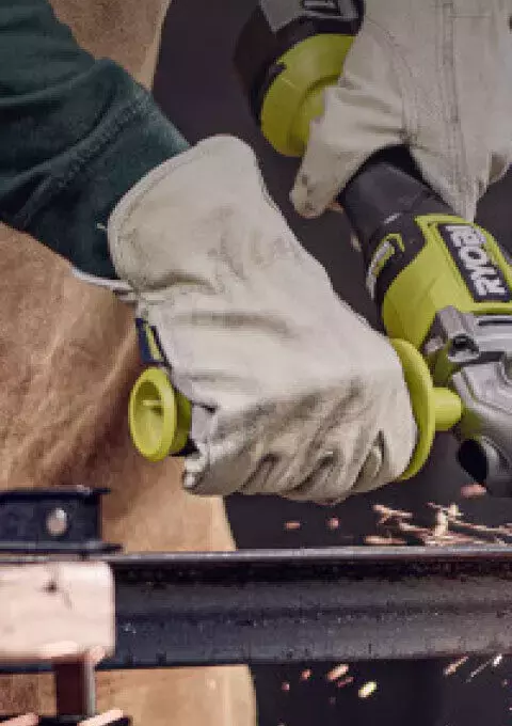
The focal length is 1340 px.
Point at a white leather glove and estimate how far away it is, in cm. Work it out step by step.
Pixel: (258, 335)
Edge pixels: (156, 169), (348, 492)
Size in pixels = √((348 − 156)² + (492 − 169)²) = 376 px
Physical size ≈ 17.0 cm
Depth = focal length × physical size ÷ size in pixels = 1340 × 17.0 ÷ 376 = 60.6 cm
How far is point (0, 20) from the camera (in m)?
0.61
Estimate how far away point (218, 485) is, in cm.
58.8
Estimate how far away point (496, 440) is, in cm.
64.8
